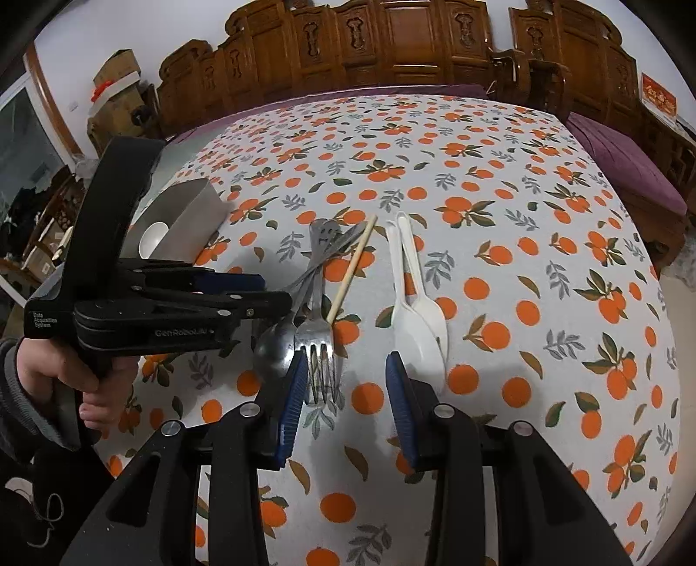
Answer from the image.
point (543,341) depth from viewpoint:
151 mm
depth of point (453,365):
160 mm
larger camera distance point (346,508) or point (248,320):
Point (248,320)
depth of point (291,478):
138 mm
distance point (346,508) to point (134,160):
215 mm
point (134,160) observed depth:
81 mm
